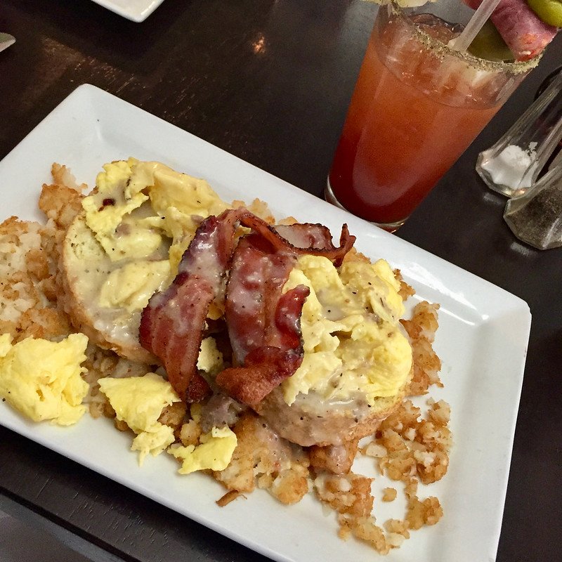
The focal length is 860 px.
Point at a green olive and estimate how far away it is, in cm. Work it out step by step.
Pixel: (489, 45)
Edges: (477, 34), (512, 60)
Size in the image = sqrt((512 - 477)**2 + (60 - 34)**2) = 44 px
Actual size ~ 2.1 cm
Depth = focal length * actual size / size in the image = 860 * 2.1 / 44 = 41.0 cm
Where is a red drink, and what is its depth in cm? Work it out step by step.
Pixel: (409, 116)
Edges: (360, 216), (451, 28)
Size in the image = sqrt((451 - 360)**2 + (216 - 28)**2) = 209 px
Actual size ~ 11.3 cm
Depth = focal length * actual size / size in the image = 860 * 11.3 / 209 = 46.5 cm
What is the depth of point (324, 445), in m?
0.41
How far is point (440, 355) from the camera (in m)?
0.48
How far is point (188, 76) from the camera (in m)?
0.61
